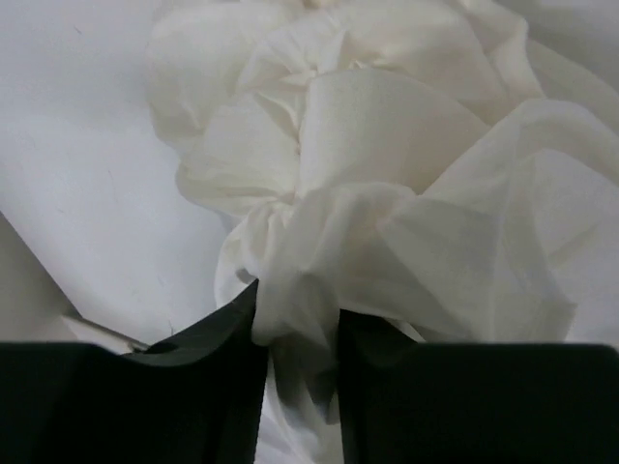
Query: What's the depth to the clothing at pixel (x=387, y=145)?
(A) 8 inches (B) 5 inches (C) 2 inches (D) 3 inches
Result: (B)
Query: Depth to point (x=228, y=334), please.
(A) 2 inches (B) 3 inches
Result: (B)
Query: If you measured from the camera, how much farther would point (x=128, y=238) be than point (x=558, y=106)?
(A) 11 inches (B) 15 inches
Result: (A)
Query: Compare the depth of point (x=331, y=370) and point (x=397, y=173); which is closer to the camera?
(A) point (x=331, y=370) (B) point (x=397, y=173)
Result: (A)
Query: which one closer to camera, point (x=321, y=167) or point (x=7, y=109)?
(A) point (x=321, y=167) (B) point (x=7, y=109)
Result: (A)
